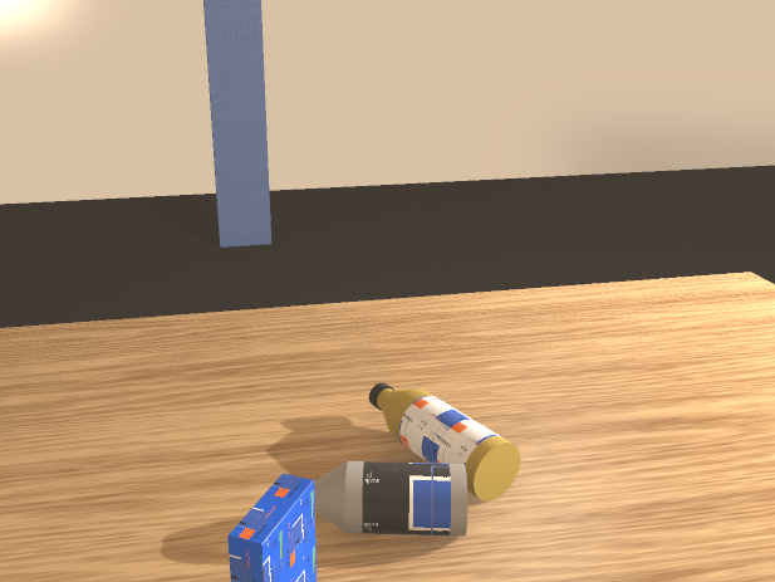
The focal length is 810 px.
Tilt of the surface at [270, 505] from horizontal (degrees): 0
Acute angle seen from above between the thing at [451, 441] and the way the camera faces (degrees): 37
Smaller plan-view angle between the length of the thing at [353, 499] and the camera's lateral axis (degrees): 1
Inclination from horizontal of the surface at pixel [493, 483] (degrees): 90
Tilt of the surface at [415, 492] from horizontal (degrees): 45
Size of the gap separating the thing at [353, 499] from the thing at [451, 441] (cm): 0.7
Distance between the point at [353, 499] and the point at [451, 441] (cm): 13.6
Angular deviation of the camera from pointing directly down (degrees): 69
